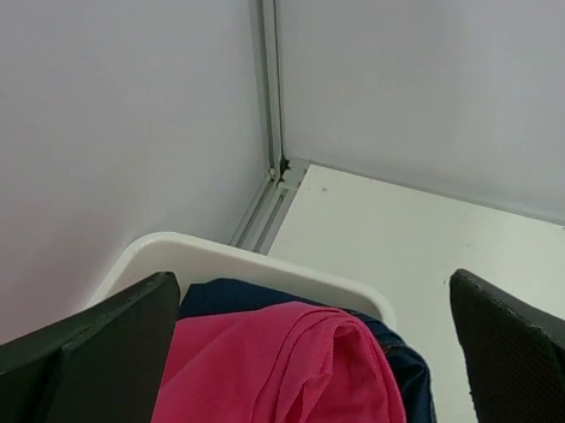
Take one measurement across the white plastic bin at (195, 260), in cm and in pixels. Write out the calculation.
Actual size ≈ 24.6 cm
Opposite edges: (113, 267), (365, 286)
Size in the image = √((365 − 113)² + (286 − 267)²) = 253 px
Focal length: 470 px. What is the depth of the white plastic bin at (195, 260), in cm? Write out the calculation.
Distance from the camera = focal length × actual size ÷ size in the image = 470 × 24.6 ÷ 253 = 45.7 cm
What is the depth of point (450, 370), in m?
0.56
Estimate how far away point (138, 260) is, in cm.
47.4
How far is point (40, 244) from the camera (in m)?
0.36
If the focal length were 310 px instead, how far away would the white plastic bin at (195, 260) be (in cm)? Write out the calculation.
Distance from the camera = focal length × actual size ÷ size in the image = 310 × 24.6 ÷ 253 = 30.1 cm
